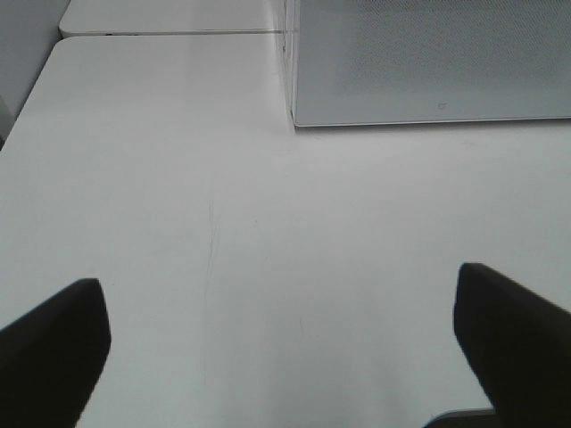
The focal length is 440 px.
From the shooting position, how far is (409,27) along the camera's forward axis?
43.4 centimetres

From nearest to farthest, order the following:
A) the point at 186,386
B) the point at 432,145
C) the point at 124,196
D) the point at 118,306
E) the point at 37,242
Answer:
the point at 186,386 → the point at 118,306 → the point at 37,242 → the point at 124,196 → the point at 432,145

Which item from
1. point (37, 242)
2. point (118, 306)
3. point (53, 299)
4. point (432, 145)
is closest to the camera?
point (53, 299)

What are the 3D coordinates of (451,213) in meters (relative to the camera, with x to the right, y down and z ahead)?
(0.170, 0.019, 0.451)

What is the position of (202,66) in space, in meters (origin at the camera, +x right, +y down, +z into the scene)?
(-0.115, -0.182, 0.628)

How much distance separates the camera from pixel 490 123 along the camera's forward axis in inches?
21.24

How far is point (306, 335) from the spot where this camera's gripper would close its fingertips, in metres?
0.264

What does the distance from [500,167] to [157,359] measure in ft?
1.321

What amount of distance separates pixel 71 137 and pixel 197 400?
35.2 cm

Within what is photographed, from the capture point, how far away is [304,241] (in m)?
0.431

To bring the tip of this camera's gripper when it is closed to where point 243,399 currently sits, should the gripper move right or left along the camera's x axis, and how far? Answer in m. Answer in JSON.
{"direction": "left", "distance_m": 0.031}

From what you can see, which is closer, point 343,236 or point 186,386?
point 186,386

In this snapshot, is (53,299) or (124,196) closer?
(53,299)

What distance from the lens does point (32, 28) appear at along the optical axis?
1.998 ft

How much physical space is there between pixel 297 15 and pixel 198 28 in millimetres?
316

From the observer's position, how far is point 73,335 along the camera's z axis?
103 mm

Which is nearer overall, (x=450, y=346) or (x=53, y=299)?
(x=53, y=299)

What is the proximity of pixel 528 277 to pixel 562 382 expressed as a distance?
36.7 centimetres

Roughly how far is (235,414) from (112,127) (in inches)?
14.50

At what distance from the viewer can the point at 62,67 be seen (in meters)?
0.628

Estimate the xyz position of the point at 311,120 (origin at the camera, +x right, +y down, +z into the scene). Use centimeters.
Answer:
(3.3, -8.6, 51.2)

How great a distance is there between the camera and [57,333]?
3.78 inches

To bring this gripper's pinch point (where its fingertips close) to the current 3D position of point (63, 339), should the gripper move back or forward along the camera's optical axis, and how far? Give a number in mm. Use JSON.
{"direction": "back", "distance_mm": 22}

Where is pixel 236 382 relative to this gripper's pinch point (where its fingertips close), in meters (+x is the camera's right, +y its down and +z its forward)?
(-0.036, 0.115, 0.224)

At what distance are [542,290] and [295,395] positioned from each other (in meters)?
0.237

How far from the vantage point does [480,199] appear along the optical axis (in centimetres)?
46.3

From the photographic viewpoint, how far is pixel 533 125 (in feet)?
1.759
